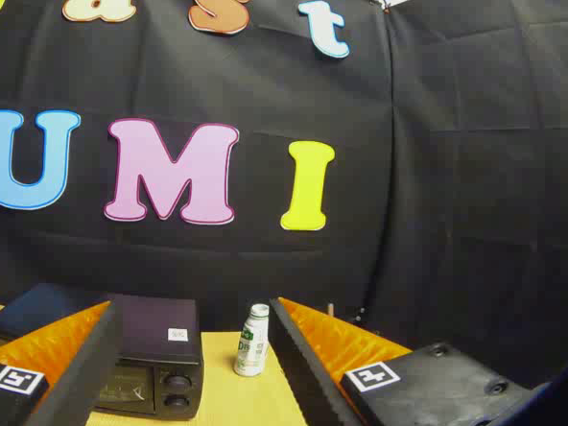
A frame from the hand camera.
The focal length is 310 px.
So how far away from us is the spot at (308,189) in this picture? Answer in a sentence.
It's roughly 987 millimeters from the lens.
How far does the camera sit from the spot at (324,121)? Tell me briefly.
Looks like 994 millimeters.
Determine the distance from the spot at (324,121) to the spot at (207,33). Answer in a sentence.
It's about 497 millimeters.
Please tell me the depth of the spot at (372,46) as seen from the camera. Tell me briefly.
Estimated at 1084 millimeters.
How far is the spot at (192,333) to the spot at (372,46)? Answer in a sentence.
It's about 1272 millimeters.
From where the camera stands, is the spot at (192,333) or the spot at (207,33) closer? Answer in a sentence.
It looks like the spot at (192,333) is nearer.
how far away is the spot at (153,35) from the camera in this shot
Answer in a sentence.
Its depth is about 717 millimeters.
depth from camera for the spot at (180,124)
Tell me briefly.
Looks like 793 millimeters.
